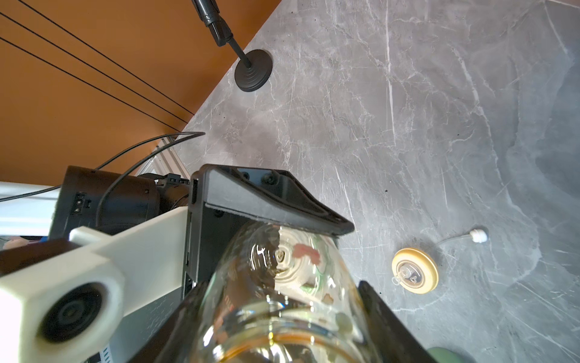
Quick one: depth of the surface at (133, 305)?
A) 105 millimetres
B) 58 millimetres
A)
Estimate the distance between the camera and the surface at (148, 279).
A) 63 millimetres
B) 112 millimetres
B)
Can you see whether the surface at (208, 350) or the surface at (426, 66) is farther from the camera?
A) the surface at (426, 66)
B) the surface at (208, 350)
A)
Say whether the surface at (69, 295) is located less than 50 millimetres from the camera that shot this.
A) Yes
B) No
B)
